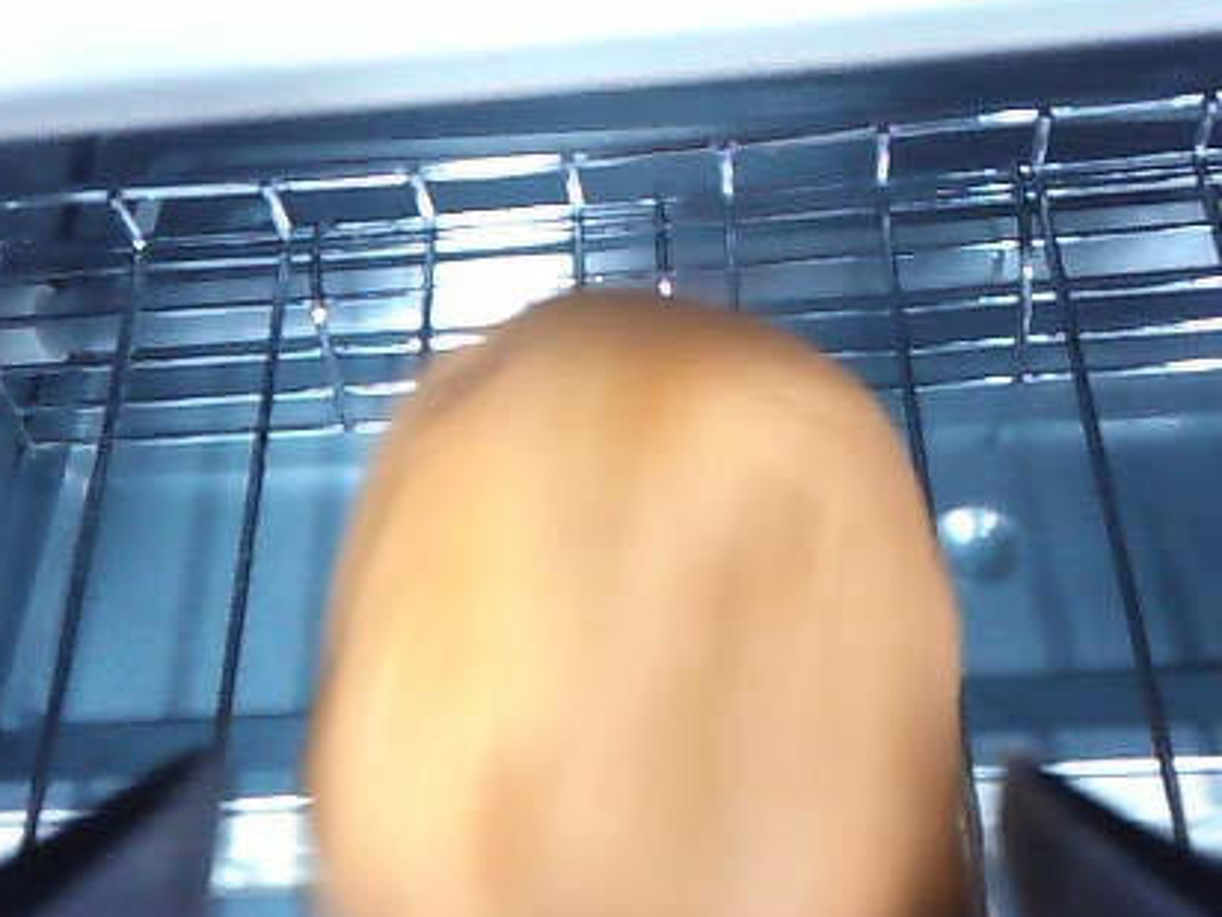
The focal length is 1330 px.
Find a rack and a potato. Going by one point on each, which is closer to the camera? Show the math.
Rack: pixel (1199, 259), depth ≈ 25.1 cm
Potato: pixel (651, 737), depth ≈ 8.0 cm
Comparison: 8.0 < 25.1
Closer to the camera: potato
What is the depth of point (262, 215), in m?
0.262
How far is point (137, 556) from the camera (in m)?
0.254
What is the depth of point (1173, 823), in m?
0.193
